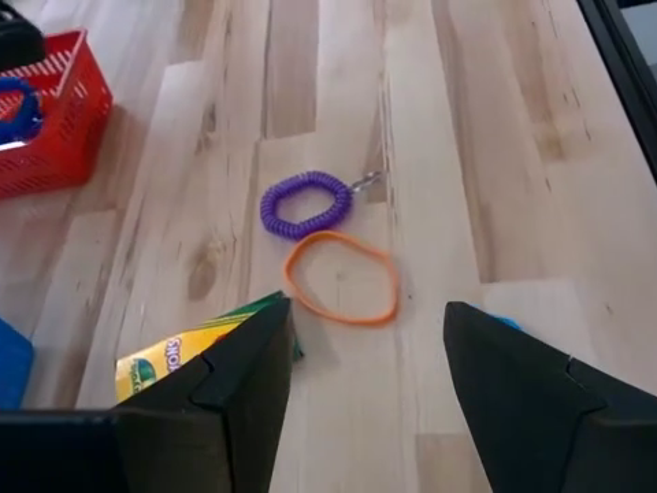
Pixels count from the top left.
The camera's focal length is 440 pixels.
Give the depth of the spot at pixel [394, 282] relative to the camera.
About 23.3cm
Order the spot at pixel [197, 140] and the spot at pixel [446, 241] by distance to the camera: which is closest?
The spot at pixel [446, 241]
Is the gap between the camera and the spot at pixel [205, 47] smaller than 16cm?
No
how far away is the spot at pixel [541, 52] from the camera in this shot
About 28.9cm
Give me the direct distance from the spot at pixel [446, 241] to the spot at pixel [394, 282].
About 3.6cm
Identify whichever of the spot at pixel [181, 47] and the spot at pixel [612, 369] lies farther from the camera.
The spot at pixel [181, 47]
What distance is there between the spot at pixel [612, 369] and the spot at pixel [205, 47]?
About 36.8cm
